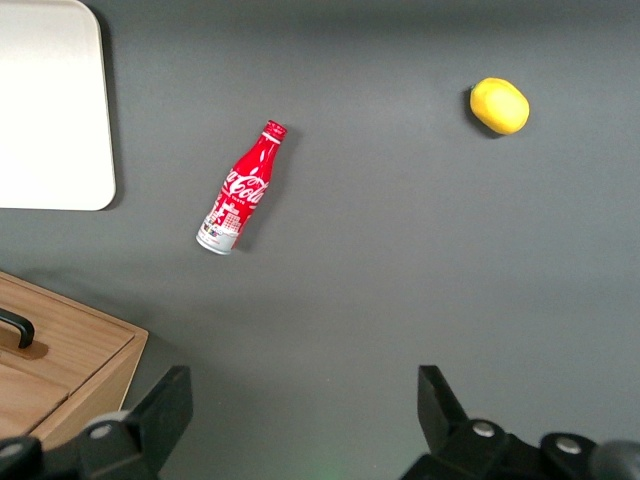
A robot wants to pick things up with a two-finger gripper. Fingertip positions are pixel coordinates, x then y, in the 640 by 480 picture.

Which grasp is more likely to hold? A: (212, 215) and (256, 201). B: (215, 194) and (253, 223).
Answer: B

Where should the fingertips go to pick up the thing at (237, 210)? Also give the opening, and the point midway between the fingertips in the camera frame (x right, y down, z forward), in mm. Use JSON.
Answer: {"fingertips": [[222, 174], [268, 201]], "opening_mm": 70, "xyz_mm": [-105, -70, 511]}

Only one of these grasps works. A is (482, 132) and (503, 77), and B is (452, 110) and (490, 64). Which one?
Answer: A

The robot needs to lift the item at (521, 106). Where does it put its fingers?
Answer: [[477, 130], [513, 82]]

